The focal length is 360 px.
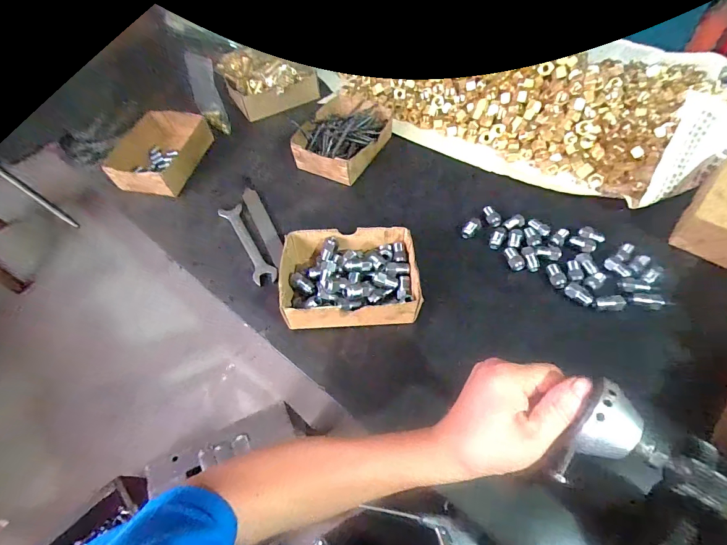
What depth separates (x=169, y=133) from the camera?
0.695 m

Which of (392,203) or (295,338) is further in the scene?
(392,203)

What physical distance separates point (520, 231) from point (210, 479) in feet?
1.598

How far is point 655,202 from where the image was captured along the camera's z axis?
0.541 meters

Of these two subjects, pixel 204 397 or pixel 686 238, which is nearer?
pixel 686 238

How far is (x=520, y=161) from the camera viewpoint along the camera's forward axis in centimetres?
62.7

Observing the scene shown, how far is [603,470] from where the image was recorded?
36.3 cm

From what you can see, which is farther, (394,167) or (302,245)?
(394,167)

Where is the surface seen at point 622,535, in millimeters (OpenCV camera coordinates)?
(243, 247, 340)

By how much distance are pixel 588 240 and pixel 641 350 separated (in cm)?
16.6

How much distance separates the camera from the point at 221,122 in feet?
2.363

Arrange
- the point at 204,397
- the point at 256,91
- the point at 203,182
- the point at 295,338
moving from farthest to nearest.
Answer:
the point at 204,397 → the point at 256,91 → the point at 203,182 → the point at 295,338

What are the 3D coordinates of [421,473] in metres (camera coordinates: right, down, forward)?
(0.043, 0.147, 0.266)

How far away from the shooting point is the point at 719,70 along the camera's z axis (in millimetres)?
730

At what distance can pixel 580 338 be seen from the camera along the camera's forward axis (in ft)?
1.462

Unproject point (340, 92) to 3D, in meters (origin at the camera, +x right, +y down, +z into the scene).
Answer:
(-0.049, -0.378, 0.764)

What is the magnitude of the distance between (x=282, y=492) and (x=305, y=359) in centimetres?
20.4

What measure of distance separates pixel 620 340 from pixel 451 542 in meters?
0.320

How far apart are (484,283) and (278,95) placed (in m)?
0.540

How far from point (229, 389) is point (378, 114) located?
88.5 cm

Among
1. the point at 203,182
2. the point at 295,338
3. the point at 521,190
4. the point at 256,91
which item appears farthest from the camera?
the point at 256,91

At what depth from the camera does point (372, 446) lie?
281mm

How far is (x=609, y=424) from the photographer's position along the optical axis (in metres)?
0.229
